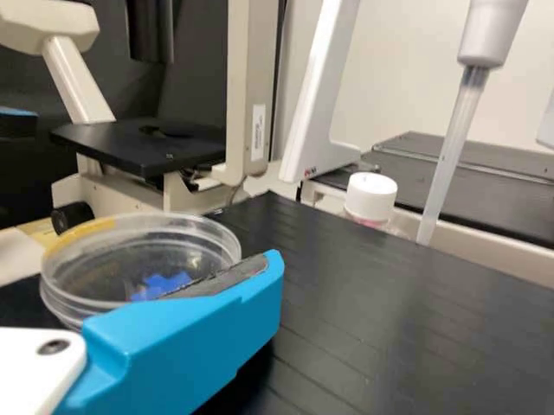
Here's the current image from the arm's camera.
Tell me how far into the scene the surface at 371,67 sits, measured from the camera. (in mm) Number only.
1205
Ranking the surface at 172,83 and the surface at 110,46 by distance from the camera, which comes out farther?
surface at 172,83
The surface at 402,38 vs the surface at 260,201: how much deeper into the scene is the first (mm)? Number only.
803
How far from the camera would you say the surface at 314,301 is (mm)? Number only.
200
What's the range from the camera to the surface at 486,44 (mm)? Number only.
268
